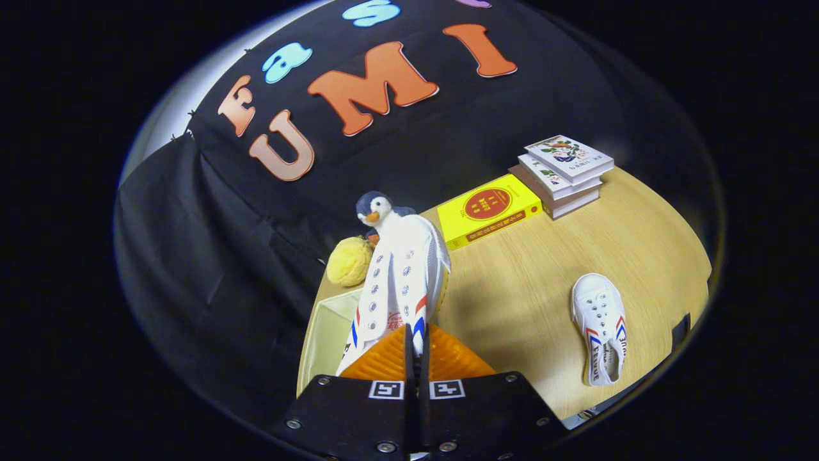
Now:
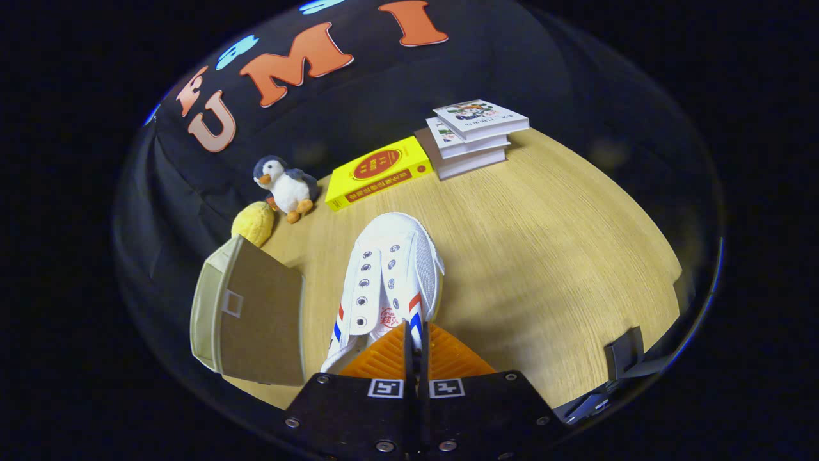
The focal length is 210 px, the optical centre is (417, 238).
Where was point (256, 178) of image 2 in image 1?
[361, 214]
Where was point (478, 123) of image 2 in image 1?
[579, 166]
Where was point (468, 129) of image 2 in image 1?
[575, 173]
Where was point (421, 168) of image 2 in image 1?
[534, 208]
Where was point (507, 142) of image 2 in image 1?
[599, 182]
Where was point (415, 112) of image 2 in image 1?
[501, 146]
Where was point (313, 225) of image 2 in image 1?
hidden
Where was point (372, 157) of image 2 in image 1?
[479, 196]
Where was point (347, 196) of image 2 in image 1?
[467, 236]
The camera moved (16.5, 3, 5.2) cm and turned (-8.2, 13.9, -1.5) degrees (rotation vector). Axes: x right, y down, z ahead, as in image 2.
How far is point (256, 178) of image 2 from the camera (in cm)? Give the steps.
In image 1: (361, 214)
Lens distortion: too large to triangulate
Depth by eye ≈ 42.5 cm
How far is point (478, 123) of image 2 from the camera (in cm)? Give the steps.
In image 1: (579, 166)
Lens distortion: too large to triangulate
Depth by eye ≈ 35.3 cm
